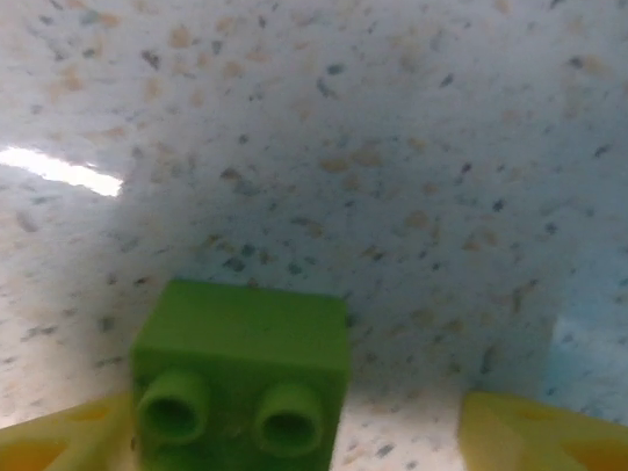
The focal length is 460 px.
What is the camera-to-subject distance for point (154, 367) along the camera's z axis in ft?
0.208

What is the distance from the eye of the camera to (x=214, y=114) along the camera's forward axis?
68 millimetres

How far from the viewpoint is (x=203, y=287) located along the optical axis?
0.255 ft

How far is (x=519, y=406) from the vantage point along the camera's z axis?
81mm

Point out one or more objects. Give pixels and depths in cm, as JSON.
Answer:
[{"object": "lime green lego", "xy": [239, 393], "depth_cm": 6.5}]

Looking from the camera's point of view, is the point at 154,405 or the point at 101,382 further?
the point at 101,382

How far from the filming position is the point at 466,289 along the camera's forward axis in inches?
3.12

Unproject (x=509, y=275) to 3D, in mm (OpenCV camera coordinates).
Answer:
(33, 7, 78)

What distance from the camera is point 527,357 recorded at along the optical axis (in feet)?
0.279

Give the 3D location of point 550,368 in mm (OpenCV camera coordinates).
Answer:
(45, 25, 86)

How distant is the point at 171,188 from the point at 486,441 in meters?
0.071

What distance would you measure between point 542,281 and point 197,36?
0.068 meters

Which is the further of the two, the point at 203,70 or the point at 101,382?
the point at 101,382

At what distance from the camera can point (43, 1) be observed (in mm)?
62

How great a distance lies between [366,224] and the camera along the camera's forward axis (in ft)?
0.244

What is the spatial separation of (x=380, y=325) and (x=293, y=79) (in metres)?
0.045
